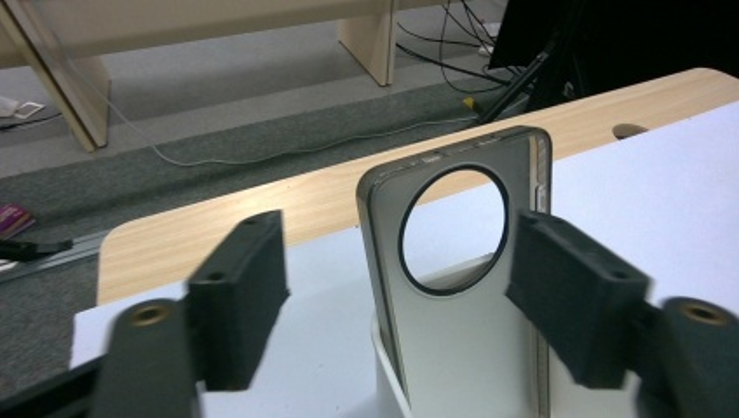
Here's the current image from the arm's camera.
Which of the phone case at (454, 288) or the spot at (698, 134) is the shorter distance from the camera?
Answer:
phone case at (454, 288)
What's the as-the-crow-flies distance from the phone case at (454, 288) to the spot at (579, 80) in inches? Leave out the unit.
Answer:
56.5
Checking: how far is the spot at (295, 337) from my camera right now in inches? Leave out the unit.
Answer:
9.5
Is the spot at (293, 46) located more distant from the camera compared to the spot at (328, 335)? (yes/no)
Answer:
yes
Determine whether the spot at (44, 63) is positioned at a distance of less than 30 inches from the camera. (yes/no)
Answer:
no
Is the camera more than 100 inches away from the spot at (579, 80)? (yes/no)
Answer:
no
